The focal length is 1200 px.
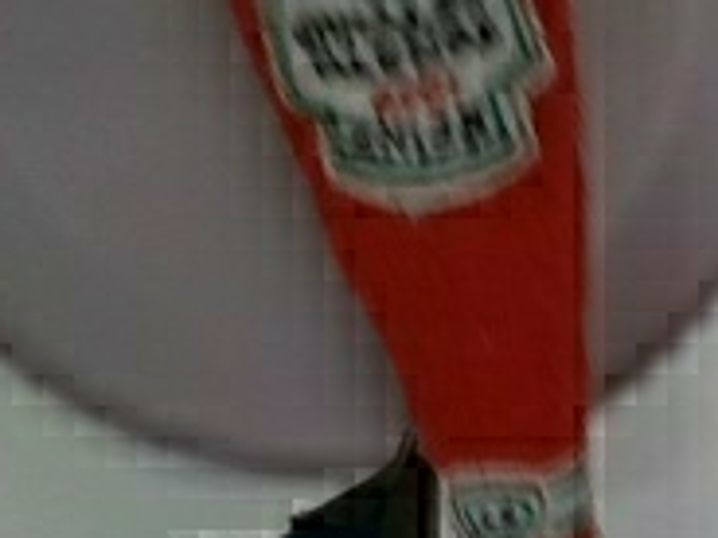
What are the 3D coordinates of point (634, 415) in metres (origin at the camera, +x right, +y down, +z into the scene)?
(0.067, 0.036, 0.287)

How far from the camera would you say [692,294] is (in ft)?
0.95

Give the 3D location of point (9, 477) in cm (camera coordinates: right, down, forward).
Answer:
(-8.6, 5.2, 31.2)

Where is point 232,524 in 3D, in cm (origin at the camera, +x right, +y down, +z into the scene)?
(-3.1, 6.3, 30.1)

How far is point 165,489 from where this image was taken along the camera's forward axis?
306mm

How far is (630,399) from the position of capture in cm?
28.8

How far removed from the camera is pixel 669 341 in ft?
0.95

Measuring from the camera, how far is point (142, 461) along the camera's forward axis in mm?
308

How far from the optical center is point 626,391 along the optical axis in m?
0.29

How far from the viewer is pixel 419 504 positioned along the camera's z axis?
0.457ft

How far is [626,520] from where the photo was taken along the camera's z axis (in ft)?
0.93

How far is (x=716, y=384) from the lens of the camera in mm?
285
